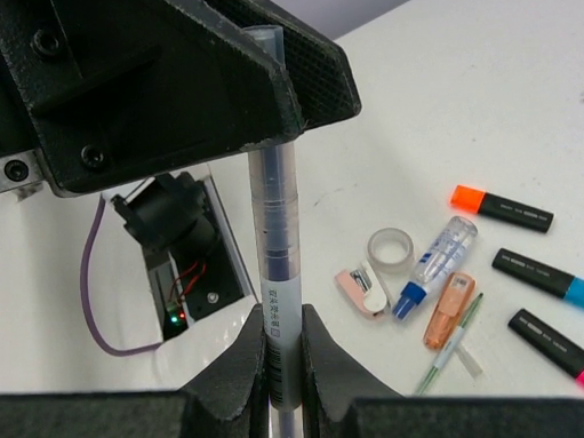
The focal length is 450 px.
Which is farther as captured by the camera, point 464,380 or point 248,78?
point 464,380

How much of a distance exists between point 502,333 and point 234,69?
0.438 metres

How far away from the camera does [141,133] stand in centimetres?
11.0

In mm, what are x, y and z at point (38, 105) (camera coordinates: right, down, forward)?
(-65, -29, 116)

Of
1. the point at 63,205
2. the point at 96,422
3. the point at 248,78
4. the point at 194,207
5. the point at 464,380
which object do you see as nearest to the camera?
the point at 96,422

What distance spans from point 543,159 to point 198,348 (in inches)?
17.92

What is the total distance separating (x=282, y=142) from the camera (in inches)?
3.45

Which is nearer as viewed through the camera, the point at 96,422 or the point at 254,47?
the point at 96,422

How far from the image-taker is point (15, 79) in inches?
4.53

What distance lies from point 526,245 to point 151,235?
15.60 inches

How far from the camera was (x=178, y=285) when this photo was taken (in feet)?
1.859

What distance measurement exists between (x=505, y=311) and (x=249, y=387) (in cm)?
43.5

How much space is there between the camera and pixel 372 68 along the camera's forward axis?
2.182ft

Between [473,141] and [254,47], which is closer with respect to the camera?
[254,47]

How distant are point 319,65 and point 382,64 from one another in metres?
0.603

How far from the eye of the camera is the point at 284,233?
0.102 meters

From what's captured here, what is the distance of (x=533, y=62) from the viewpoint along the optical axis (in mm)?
589

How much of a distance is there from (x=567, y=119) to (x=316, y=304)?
1.209ft

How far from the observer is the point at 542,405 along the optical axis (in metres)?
0.033

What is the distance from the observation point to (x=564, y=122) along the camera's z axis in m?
0.532

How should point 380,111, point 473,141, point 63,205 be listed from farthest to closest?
point 63,205, point 380,111, point 473,141

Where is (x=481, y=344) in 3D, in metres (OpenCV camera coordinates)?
(0.188, 0.125, 0.437)

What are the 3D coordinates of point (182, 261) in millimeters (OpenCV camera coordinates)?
(-140, 54, 571)
